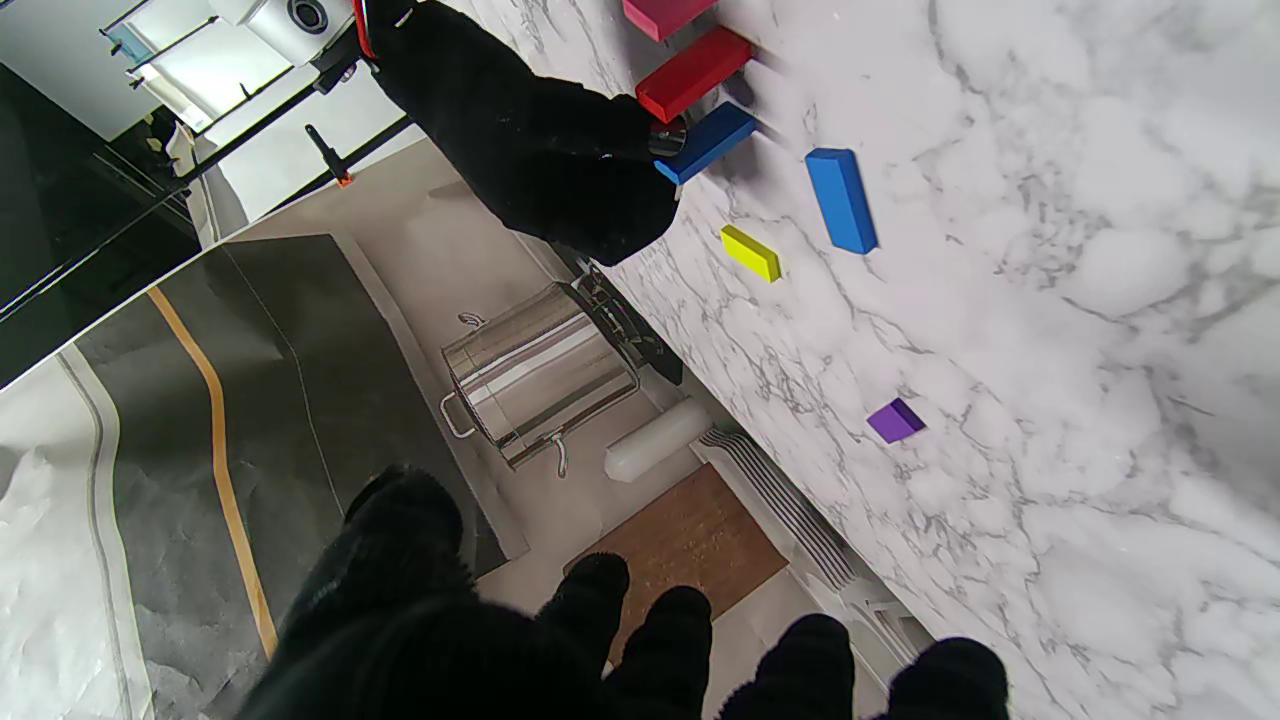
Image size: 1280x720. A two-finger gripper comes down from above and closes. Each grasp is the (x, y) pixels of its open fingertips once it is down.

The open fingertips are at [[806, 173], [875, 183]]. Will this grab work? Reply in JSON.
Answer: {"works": true}

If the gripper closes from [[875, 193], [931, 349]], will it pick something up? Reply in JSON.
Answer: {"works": false, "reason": "misses"}

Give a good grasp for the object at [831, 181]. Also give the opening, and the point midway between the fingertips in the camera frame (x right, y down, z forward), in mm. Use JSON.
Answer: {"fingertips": [[816, 109], [875, 277]], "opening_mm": 77, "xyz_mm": [88, -73, 218]}

